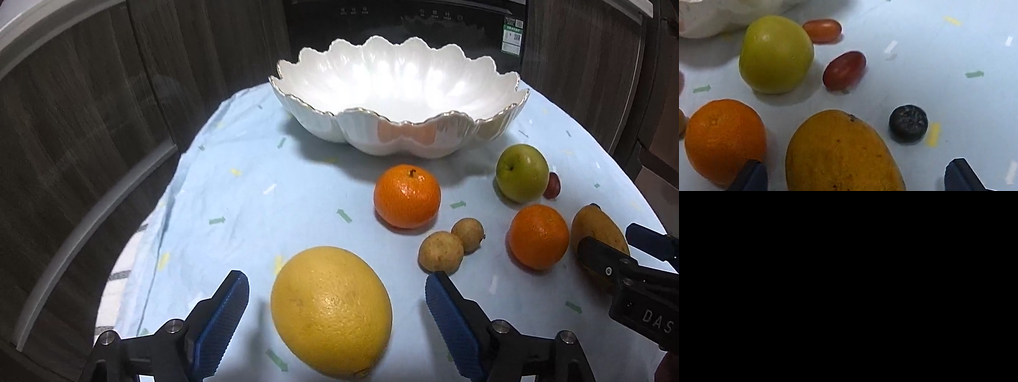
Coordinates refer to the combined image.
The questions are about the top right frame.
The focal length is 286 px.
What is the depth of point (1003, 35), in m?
0.206
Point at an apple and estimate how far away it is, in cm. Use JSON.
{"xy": [776, 54], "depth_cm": 15.5}
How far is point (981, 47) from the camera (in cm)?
19.9
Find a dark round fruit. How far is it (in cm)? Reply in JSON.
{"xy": [908, 123], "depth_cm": 14.7}
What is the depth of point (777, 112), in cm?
17.0
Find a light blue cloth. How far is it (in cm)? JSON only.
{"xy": [1013, 91], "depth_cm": 16.9}
